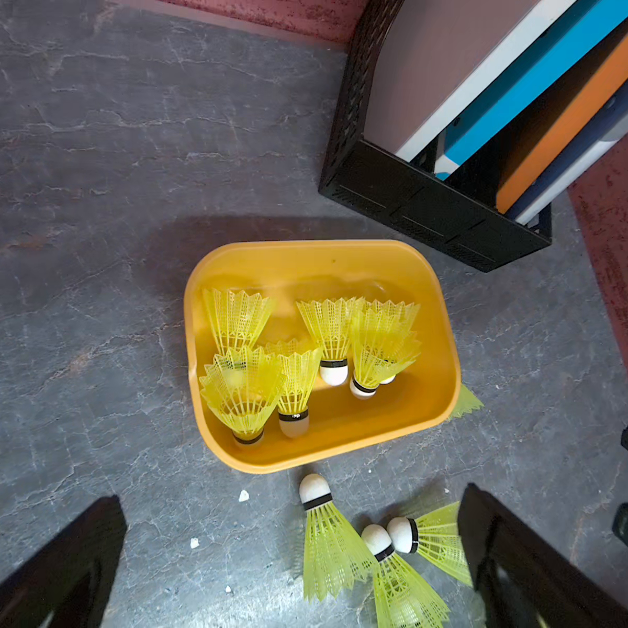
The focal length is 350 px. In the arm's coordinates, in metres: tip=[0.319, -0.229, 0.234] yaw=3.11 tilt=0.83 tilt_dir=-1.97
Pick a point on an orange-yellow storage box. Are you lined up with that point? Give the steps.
Orange-yellow storage box: at (317, 260)
Spot straight below the gripper: (195, 453)
Error right in the image ≈ 0.096 m
Error up in the image ≈ 0.161 m
Image right, in the arm's axes = (cos(yaw), sin(yaw)) = (cos(3.11), sin(3.11)) = (-1.000, 0.032)
Image up, in the arm's axes = (-sin(yaw), cos(yaw)) = (-0.032, -1.000)
Move = error right · image right + error up · image up = 0.096 · (-1.000, 0.032) + 0.161 · (-0.032, -1.000) = (-0.101, -0.158) m
New position = tip + move = (0.319, -0.229) + (-0.101, -0.158) = (0.218, -0.387) m
Distance to move = √((-0.101)² + (-0.158)²) = 0.188 m
Lined up (within 0.02 m)? 0.188 ≥ 0.02, so no
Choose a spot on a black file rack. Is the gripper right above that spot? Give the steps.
Black file rack: at (421, 207)
Spot straight below the gripper: (195, 453)
Error right in the image ≈ 0.217 m
Error up in the image ≈ 0.234 m
Image right, in the arm's axes = (cos(yaw), sin(yaw)) = (cos(3.11), sin(3.11)) = (-1.000, 0.032)
Image up, in the arm's axes = (-sin(yaw), cos(yaw)) = (-0.032, -1.000)
Move = error right · image right + error up · image up = 0.217 · (-1.000, 0.032) + 0.234 · (-0.032, -1.000) = (-0.224, -0.227) m
New position = tip + move = (0.319, -0.229) + (-0.224, -0.227) = (0.095, -0.456) m
Distance to move = √((-0.224)² + (-0.227)²) = 0.319 m
Lined up (within 0.02 m)? 0.319 ≥ 0.02, so no
